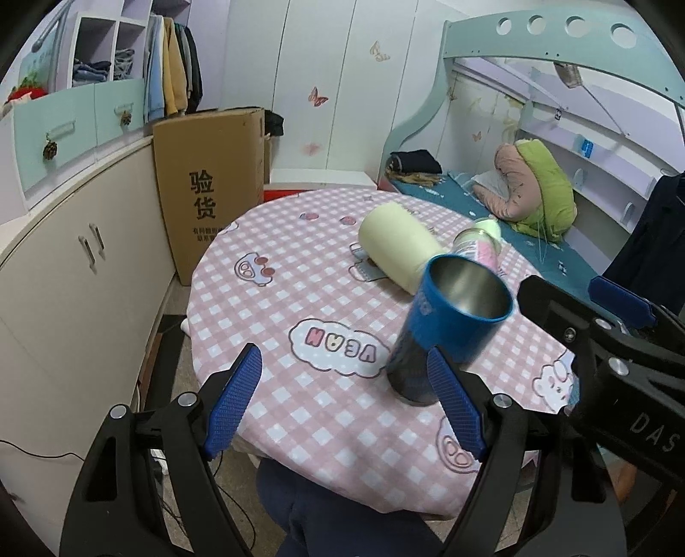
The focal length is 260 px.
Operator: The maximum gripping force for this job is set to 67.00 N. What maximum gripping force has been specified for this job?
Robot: The maximum gripping force specified is 67.00 N.
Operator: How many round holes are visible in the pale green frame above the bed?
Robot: There are four round holes visible in the frame.
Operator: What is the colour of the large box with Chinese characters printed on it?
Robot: The large box is brown.
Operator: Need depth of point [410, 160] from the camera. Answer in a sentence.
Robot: Measured from the camera, point [410, 160] is 151.3 centimetres away.
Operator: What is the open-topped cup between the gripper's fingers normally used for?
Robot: Holding a drink
